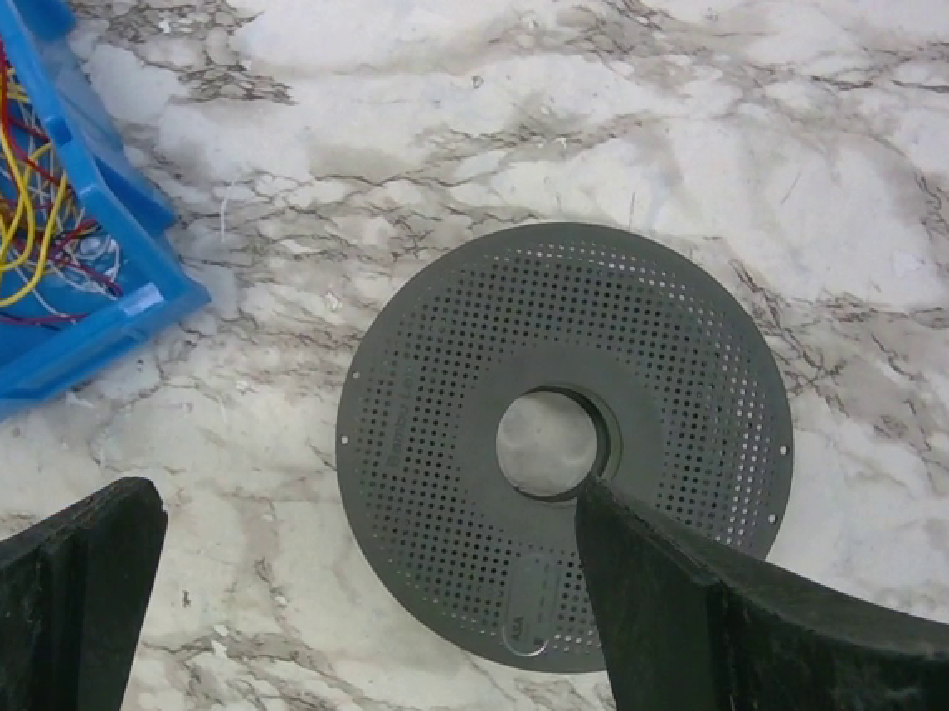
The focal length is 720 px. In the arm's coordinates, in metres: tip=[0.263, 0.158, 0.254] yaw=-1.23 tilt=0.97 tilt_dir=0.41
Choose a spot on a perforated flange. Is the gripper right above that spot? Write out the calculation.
Perforated flange: at (564, 307)
Where the gripper would land: (419, 480)
Gap right in the picture ≈ 0.065 m
Gap up in the picture ≈ 0.077 m
Picture right, in the arm's axes = (cos(yaw), sin(yaw)) = (cos(-1.23), sin(-1.23)) = (0.334, -0.942)
Picture up, in the arm's axes = (-sin(yaw), cos(yaw)) = (0.942, 0.334)
Move = gap right * picture right + gap up * picture up = 0.065 * (0.334, -0.942) + 0.077 * (0.942, 0.334) = (0.094, -0.036) m
Target = tip + move = (0.263, 0.158) + (0.094, -0.036) = (0.357, 0.122) m
Distance to move = sqrt(0.094^2 + (-0.036)^2) = 0.101 m
Lined up (within 0.02 m)? 0.101 >= 0.02, so no
